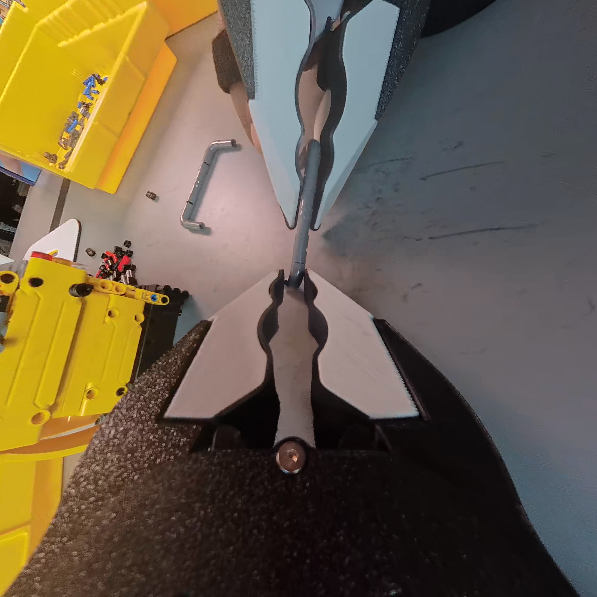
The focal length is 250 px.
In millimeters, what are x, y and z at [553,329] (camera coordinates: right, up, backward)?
(106, -13, -104)

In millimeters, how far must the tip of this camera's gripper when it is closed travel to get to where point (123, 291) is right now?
116

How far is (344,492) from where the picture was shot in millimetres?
47

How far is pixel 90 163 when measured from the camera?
26.9cm

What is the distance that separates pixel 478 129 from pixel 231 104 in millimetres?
217

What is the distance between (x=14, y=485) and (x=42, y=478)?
0.021 meters

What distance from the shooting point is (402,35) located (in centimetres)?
11.5

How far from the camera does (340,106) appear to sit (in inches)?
4.95

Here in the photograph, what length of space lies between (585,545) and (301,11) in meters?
0.227

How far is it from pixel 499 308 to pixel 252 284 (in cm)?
14.3

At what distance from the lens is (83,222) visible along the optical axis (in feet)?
1.099

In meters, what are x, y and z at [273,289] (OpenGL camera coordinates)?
(-0.012, 0.004, -0.117)

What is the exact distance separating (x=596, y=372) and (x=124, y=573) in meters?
0.152

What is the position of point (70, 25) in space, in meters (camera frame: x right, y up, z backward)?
(-0.312, 0.374, -0.343)

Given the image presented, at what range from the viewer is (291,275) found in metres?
0.148

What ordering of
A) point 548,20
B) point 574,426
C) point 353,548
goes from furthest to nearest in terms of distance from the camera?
point 548,20 → point 574,426 → point 353,548

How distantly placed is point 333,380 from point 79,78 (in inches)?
25.82

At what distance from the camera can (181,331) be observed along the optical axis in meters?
0.204

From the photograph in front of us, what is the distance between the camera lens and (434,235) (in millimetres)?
133

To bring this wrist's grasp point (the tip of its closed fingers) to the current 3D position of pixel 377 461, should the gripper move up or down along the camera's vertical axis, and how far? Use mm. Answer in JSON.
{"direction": "down", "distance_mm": 48}

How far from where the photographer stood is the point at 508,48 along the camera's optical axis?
13.6 cm

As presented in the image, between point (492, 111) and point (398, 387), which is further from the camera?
point (492, 111)

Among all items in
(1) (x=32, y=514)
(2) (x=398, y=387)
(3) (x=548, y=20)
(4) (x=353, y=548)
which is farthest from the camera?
(1) (x=32, y=514)

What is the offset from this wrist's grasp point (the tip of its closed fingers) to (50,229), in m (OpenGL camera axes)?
(-0.379, 0.092, -0.231)

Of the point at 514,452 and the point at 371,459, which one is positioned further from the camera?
the point at 514,452

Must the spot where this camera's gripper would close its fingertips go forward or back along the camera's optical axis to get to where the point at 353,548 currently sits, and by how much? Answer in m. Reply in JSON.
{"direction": "back", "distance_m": 0.112}

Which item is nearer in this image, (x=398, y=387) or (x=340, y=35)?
(x=398, y=387)
